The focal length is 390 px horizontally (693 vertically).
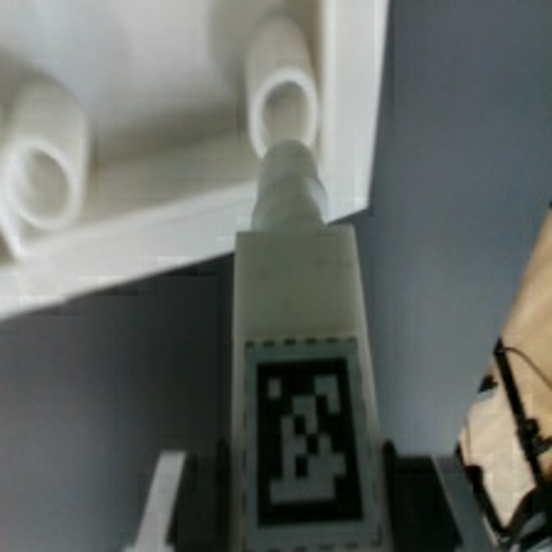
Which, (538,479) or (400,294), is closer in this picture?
(400,294)

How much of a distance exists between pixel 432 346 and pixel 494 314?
55mm

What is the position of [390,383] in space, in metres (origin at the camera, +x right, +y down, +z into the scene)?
(0.107, 0.061, 0.378)

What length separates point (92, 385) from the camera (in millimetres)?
309

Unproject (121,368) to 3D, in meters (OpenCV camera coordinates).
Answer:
(-0.123, 0.043, 0.305)

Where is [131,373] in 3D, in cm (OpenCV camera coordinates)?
(-11.7, 4.5, 31.0)

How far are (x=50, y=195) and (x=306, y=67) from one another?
130 millimetres

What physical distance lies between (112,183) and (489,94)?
222 mm

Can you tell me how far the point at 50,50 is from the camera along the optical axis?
183mm

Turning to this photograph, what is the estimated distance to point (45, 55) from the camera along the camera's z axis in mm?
183

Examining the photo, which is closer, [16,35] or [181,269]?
[16,35]

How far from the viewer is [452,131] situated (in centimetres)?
24.7

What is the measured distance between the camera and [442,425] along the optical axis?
0.437m

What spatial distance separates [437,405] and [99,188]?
34.9 cm

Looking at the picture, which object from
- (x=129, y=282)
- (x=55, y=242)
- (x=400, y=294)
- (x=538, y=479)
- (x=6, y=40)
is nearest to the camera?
(x=6, y=40)

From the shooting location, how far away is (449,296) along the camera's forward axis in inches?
12.88

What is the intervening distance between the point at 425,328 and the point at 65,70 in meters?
0.290

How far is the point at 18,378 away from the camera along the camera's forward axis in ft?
0.948

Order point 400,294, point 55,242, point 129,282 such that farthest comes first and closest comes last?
1. point 400,294
2. point 129,282
3. point 55,242

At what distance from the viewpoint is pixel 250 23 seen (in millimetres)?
192

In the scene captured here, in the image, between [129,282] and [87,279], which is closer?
[87,279]

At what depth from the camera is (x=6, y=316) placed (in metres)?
0.258

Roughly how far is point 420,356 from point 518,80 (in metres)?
0.168
